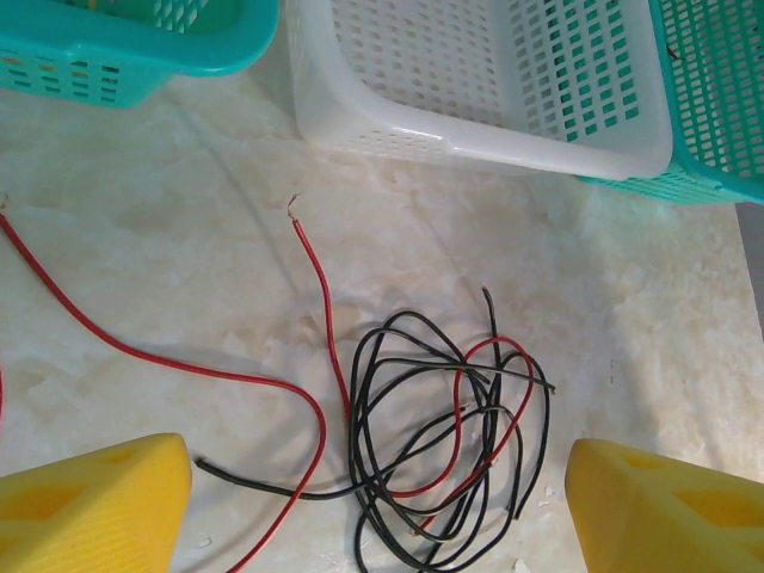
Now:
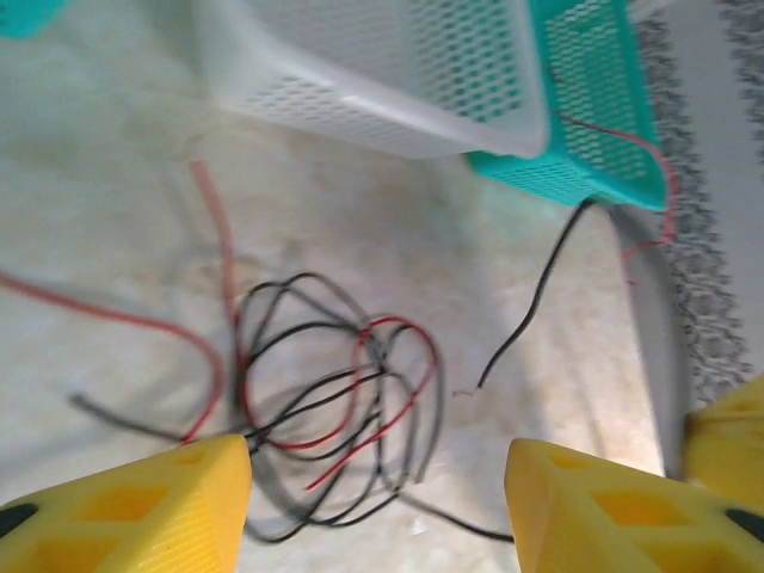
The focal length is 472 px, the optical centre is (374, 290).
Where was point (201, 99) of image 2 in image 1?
[295, 140]
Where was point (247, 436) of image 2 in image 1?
[354, 485]
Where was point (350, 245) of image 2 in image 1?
[448, 276]
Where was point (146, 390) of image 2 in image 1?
[256, 446]
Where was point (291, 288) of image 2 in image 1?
[391, 329]
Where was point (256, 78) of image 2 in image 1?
[355, 126]
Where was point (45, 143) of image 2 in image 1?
[155, 208]
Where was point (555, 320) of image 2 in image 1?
[668, 335]
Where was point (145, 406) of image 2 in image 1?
[255, 462]
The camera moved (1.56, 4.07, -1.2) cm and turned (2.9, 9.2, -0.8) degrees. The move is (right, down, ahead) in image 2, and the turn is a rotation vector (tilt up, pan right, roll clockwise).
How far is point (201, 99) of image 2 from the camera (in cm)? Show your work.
Match in image 1: (295, 140)
Lens distortion: small
With the camera's turn undone = (295, 140) rotated by (-2.9, -9.2, 0.8) degrees = (218, 159)
Parallax in y = 159 − 99 = 60 px
Pixels from centre = 159 − 290 = -131 px
Depth = (focal length × move down − pixels from centre × move ahead) ÷ parallax = (472 × 4.07 − (-131) × (-1.2)) ÷ 60 = (1921.04 − 157.2) ÷ 60 = 1763.84 ÷ 60 = 29.4 cm
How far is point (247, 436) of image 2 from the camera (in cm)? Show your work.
Match in image 1: (354, 485)
Lens distortion: small
With the camera's turn undone = (354, 485) rotated by (-2.9, -9.2, 0.8) degrees = (272, 517)
Parallax in y = 517 − 436 = 81 px
Pixels from centre = 517 − 290 = 227 px
Depth = (focal length × move down − pixels from centre × move ahead) ÷ parallax = (472 × 4.07 − 227 × (-1.2)) ÷ 81 = (1921.04 − (-272.4)) ÷ 81 = 2193.44 ÷ 81 = 27.1 cm
